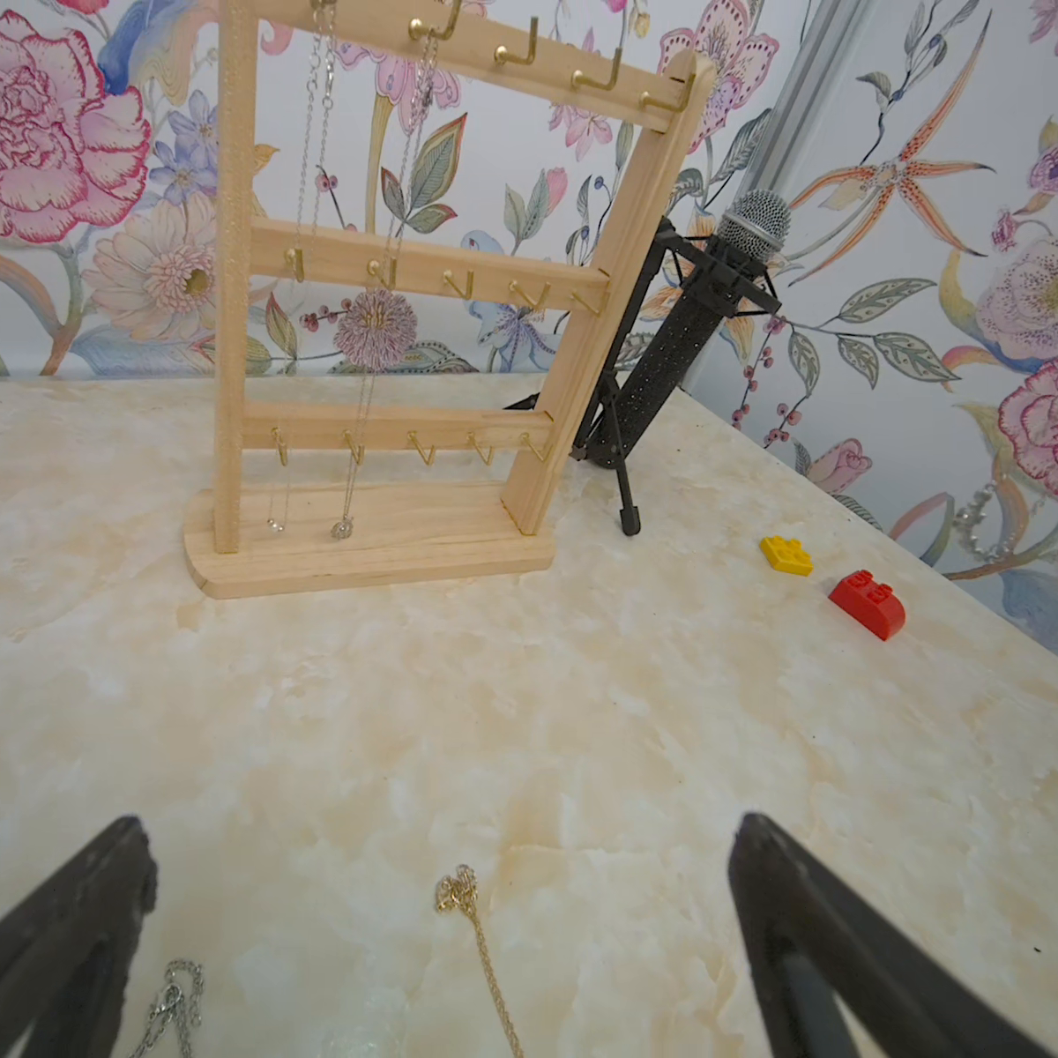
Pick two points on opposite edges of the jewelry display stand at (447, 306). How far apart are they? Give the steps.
Real size ≈ 22.1 cm
Opposite edges: (216, 290), (620, 318)
Size in the image = √((620 - 216)² + (318 - 290)²) = 405 px
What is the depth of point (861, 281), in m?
0.663
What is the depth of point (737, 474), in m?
0.617
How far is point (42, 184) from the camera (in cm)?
42.6
